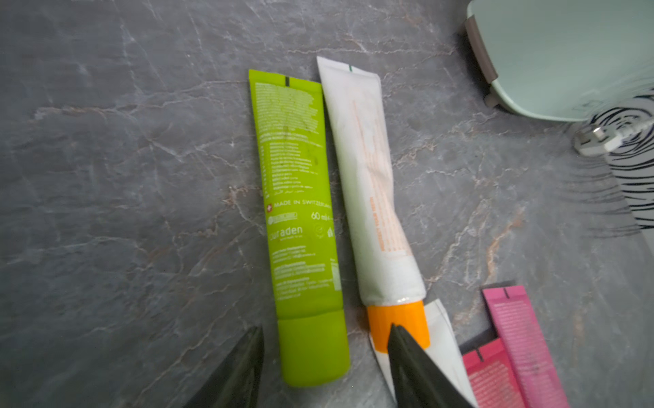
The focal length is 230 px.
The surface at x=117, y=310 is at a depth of 8.9cm.
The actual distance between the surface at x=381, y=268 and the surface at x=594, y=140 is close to 37.3cm.
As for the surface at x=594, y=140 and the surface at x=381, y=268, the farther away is the surface at x=594, y=140.
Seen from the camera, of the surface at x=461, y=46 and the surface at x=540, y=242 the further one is the surface at x=461, y=46.
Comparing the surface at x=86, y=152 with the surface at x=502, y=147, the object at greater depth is the surface at x=502, y=147.
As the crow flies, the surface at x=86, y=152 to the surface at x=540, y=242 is 33.1cm.
